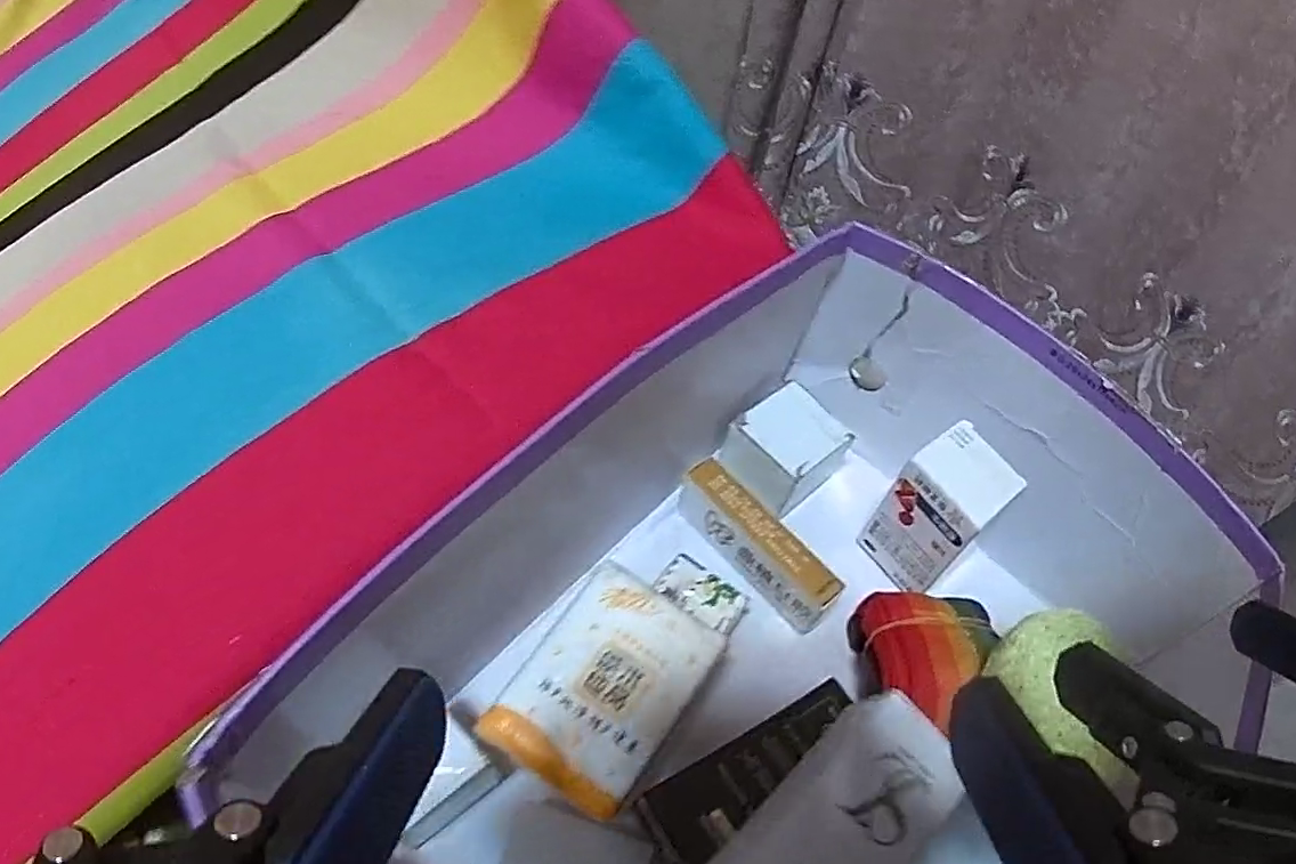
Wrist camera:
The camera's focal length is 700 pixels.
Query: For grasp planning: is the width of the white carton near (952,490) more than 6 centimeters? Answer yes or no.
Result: No.
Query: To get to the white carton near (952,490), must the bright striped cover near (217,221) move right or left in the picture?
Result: Right.
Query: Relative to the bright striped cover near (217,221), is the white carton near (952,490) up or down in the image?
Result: Down.
